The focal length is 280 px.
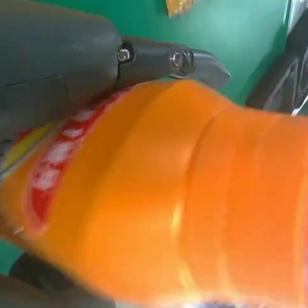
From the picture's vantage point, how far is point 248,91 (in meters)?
0.636

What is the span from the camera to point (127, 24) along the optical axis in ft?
0.998

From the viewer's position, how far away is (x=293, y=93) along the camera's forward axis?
0.774 m

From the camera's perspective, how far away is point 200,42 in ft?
1.393
